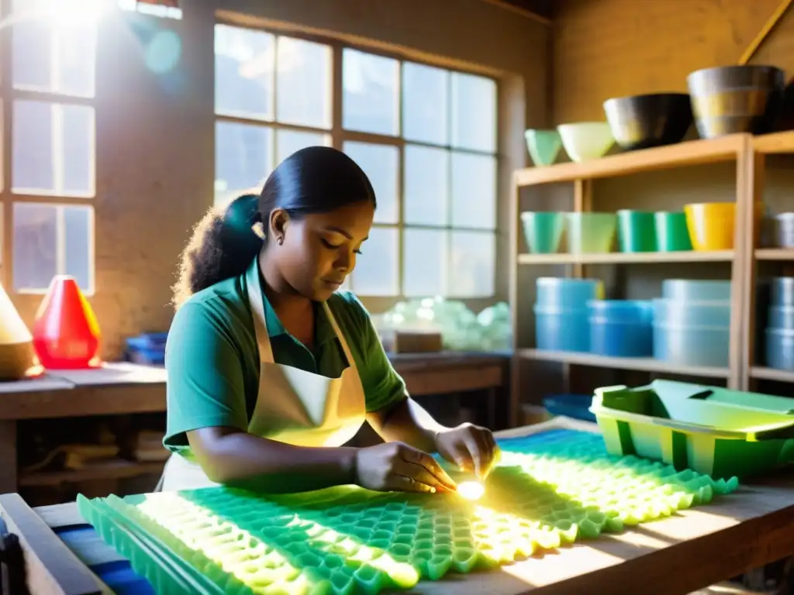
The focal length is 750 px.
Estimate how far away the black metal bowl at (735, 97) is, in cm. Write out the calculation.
Endpoints: (687, 86), (784, 86)
True size: about 34.1 cm
Size in the image = 784 - 687 = 97 px
Depth = focal length * true size / size in the image = 750 * 34.1 / 97 = 263.7 cm
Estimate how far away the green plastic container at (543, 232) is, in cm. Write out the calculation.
Endpoints: (521, 221), (565, 221)
True size: about 19.6 cm
Size in the image = 565 - 521 = 44 px
Depth = focal length * true size / size in the image = 750 * 19.6 / 44 = 334.1 cm
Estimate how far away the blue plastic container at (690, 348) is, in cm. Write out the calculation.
Endpoints: (652, 343), (728, 346)
True size: about 27.9 cm
Size in the image = sqrt((728 - 652)^2 + (346 - 343)^2) = 76 px
Depth = focal length * true size / size in the image = 750 * 27.9 / 76 = 275.3 cm
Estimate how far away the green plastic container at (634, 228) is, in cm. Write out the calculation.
Endpoints: (636, 209), (636, 252)
True size: about 17.3 cm
Size in the image = 252 - 209 = 43 px
Depth = focal length * true size / size in the image = 750 * 17.3 / 43 = 301.7 cm
